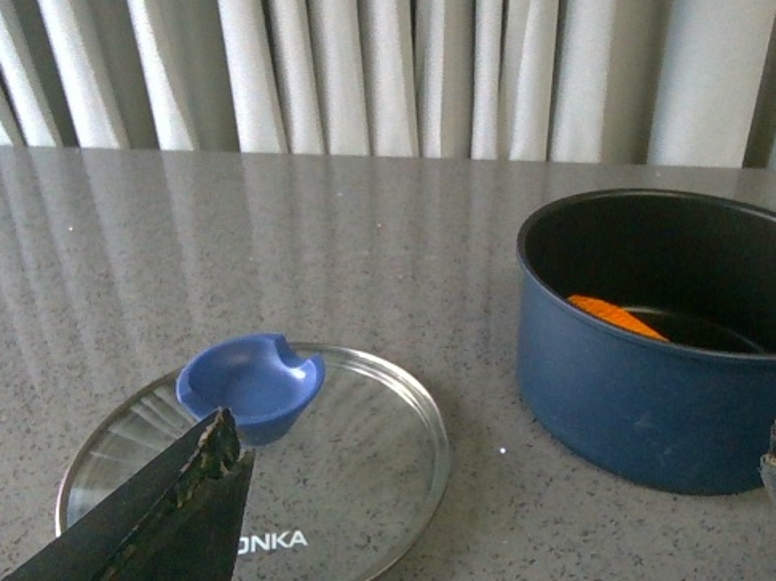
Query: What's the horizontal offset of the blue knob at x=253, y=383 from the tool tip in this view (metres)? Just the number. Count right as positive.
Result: -0.091
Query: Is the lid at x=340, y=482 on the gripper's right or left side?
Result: left
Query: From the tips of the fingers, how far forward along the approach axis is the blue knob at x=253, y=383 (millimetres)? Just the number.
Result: 148
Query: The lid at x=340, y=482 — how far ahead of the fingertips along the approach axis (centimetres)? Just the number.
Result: 12.9
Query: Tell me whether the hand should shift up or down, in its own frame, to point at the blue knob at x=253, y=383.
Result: down
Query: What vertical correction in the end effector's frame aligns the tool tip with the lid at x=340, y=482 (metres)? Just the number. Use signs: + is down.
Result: 0.154
